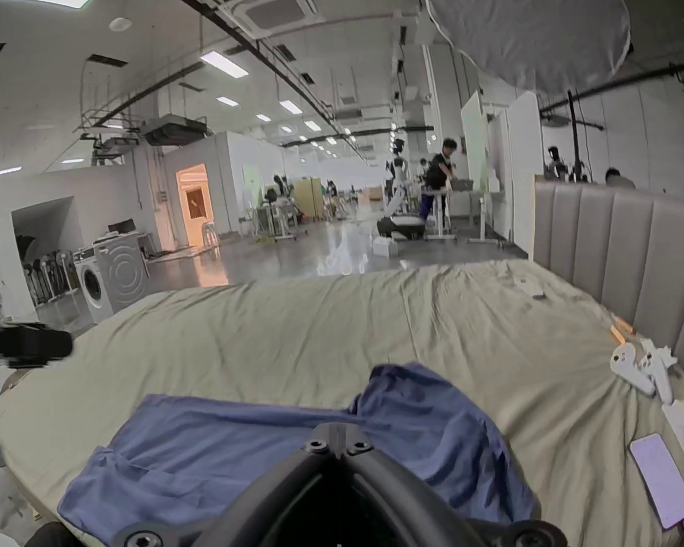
The distance of the surface at (395,203) from the surface at (497,252) is about 171 cm.
Measured in 3D, the distance from the surface at (237,101) to the surface at (530,474) is 876 cm.
By my estimate, the surface at (464,114) is 392 cm from the camera.
Between the surface at (237,101) and the surface at (530,474), the lens is nearest to the surface at (530,474).
Measured from the camera, the closer of the surface at (497,252) and the surface at (395,203) is the surface at (497,252).
